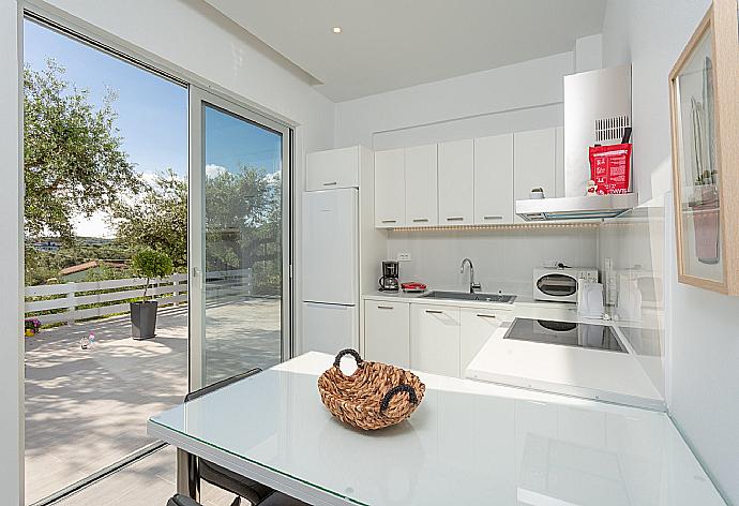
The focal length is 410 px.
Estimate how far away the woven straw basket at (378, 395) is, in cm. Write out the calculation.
Edges: (320, 375), (414, 412)
True size ≈ 25.9 cm
Size in the image = √((414 - 320)² + (412 - 375)²) = 101 px
Depth = focal length × true size / size in the image = 410 × 25.9 / 101 = 105.1 cm
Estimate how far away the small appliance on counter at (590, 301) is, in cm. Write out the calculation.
Edges: (590, 280), (590, 318)
True size ≈ 24.1 cm
Size in the image = 318 - 280 = 38 px
Depth = focal length × true size / size in the image = 410 × 24.1 / 38 = 260.0 cm
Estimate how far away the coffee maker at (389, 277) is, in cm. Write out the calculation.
Edges: (389, 260), (389, 291)
True size ≈ 29.8 cm
Size in the image = 291 - 260 = 31 px
Depth = focal length × true size / size in the image = 410 × 29.8 / 31 = 394.1 cm
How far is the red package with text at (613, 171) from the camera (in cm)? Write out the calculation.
Edges: (610, 144), (610, 194)
True size ≈ 22.7 cm
Size in the image = 194 - 144 = 50 px
Depth = focal length × true size / size in the image = 410 × 22.7 / 50 = 186.1 cm
